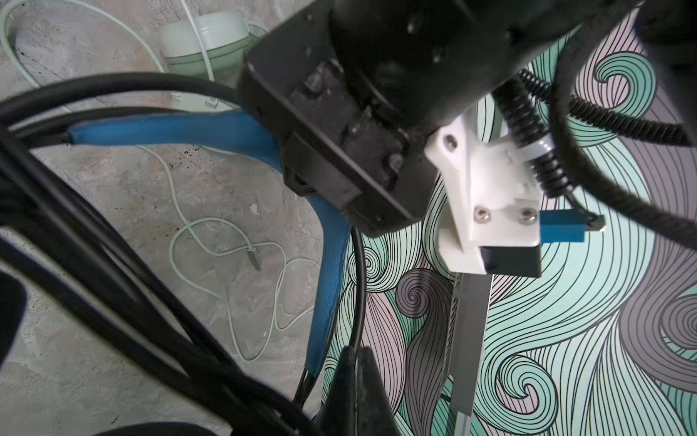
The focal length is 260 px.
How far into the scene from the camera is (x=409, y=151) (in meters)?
0.09

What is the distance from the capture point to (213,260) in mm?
420

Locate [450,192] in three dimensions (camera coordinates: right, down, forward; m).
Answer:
(0.040, -0.009, 0.100)

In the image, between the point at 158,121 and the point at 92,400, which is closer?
the point at 158,121

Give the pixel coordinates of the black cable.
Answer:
(360, 284)

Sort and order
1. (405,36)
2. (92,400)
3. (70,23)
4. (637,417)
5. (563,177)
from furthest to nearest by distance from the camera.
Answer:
(637,417) > (92,400) > (70,23) > (563,177) > (405,36)

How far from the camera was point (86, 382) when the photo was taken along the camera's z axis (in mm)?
309

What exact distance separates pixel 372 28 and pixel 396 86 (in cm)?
1.6

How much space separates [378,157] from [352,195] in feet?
0.04

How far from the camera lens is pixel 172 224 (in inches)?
14.18

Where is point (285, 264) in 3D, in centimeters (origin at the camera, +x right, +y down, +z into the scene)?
(-13.5, 9.3, 56.8)

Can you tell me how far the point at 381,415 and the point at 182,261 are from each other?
15.71 inches

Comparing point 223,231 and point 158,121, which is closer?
point 158,121

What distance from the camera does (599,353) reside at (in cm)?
49.0

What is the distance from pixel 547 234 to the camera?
0.12m

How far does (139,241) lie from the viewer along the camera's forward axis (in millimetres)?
331

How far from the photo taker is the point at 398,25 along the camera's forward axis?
6.6cm

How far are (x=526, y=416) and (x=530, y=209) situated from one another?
2.153 ft
